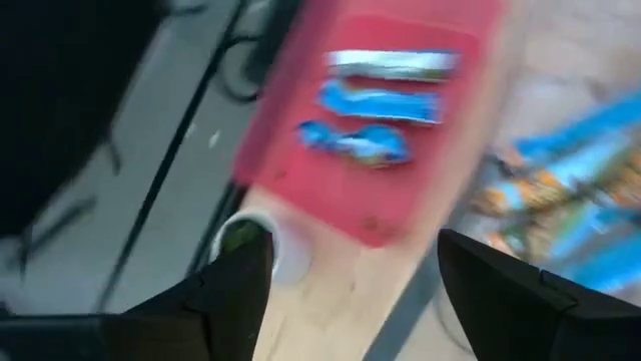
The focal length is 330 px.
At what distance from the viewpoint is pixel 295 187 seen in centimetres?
36.6

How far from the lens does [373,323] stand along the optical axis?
11.96 inches

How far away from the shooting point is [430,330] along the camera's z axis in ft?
0.934

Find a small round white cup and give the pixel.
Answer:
(243, 236)

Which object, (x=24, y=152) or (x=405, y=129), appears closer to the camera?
(x=405, y=129)

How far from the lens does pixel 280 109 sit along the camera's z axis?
0.378m

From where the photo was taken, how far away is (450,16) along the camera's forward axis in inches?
13.34

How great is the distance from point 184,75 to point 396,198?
5.335 feet

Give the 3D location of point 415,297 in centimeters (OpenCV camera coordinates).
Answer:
(8.4, 10.3, 29.5)

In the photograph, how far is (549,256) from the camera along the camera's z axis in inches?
10.32

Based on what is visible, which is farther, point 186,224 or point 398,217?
point 186,224

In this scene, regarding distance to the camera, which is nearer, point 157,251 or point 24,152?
point 157,251

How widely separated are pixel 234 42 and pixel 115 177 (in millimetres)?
940

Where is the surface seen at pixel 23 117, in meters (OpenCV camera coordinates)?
(-1.448, -0.319, 1.550)

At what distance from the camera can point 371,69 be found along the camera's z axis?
331mm

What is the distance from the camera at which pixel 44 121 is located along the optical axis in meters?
1.624

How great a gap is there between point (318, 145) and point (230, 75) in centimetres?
129.0

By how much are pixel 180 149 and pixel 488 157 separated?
1507mm
